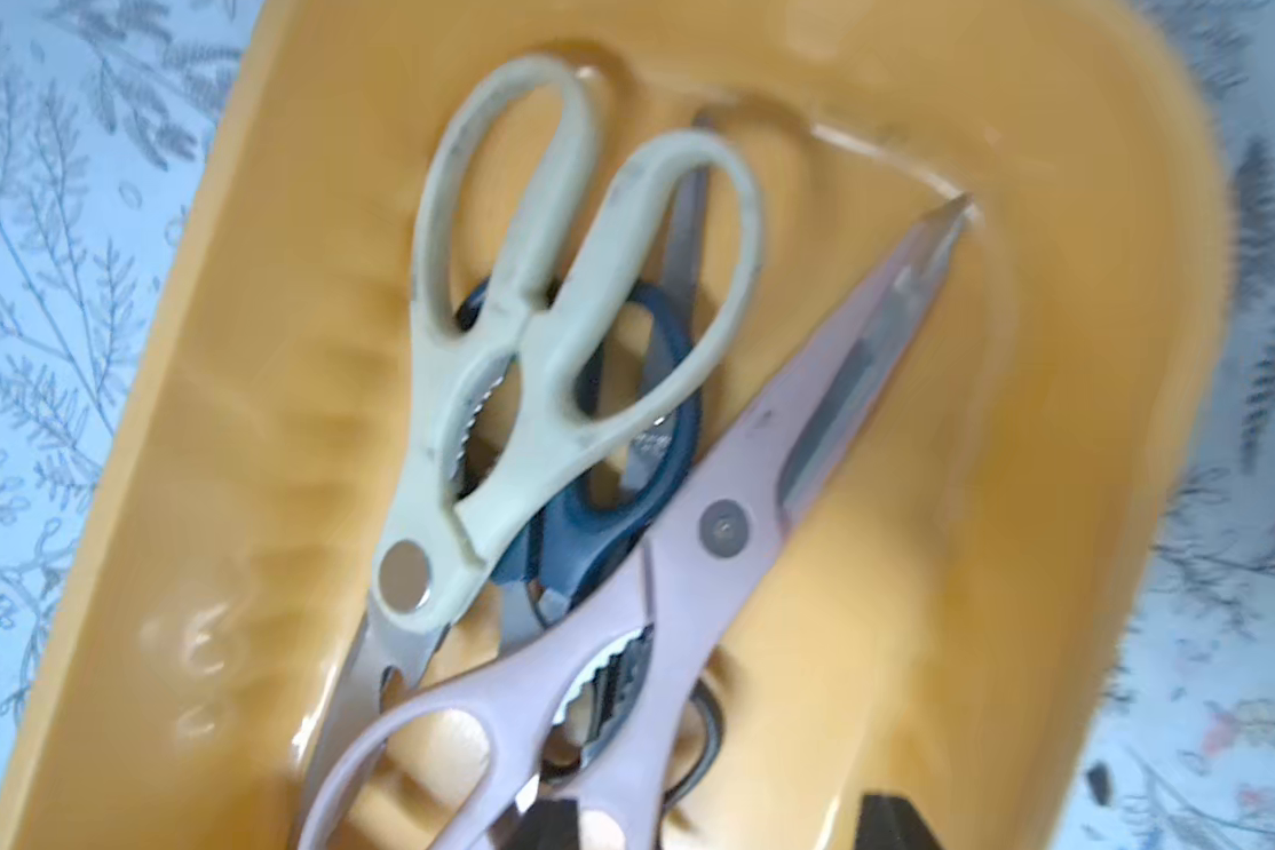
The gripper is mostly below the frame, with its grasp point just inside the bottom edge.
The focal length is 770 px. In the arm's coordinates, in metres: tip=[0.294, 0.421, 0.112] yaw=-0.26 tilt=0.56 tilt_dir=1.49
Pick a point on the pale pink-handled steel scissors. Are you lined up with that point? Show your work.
Pale pink-handled steel scissors: at (698, 572)
Spot straight below the gripper: (761, 667)
Offset right in the picture: about -0.012 m
Offset up in the picture: about 0.023 m
Picture right, in the arm's axes = (cos(yaw), sin(yaw)) = (cos(-0.26), sin(-0.26)) = (0.966, -0.257)
Picture up, in the arm's axes = (-sin(yaw), cos(yaw)) = (0.257, 0.966)
Move = offset right * picture right + offset up * picture up = -0.012 * (0.966, -0.257) + 0.023 * (0.257, 0.966) = (-0.006, 0.025) m
Goal = tip + move = (0.294, 0.421) + (-0.006, 0.025) = (0.288, 0.446) m
Distance to move = sqrt((-0.006)^2 + 0.025^2) = 0.026 m
Lined up (within 0.02 m)? 0.026 >= 0.02, so no
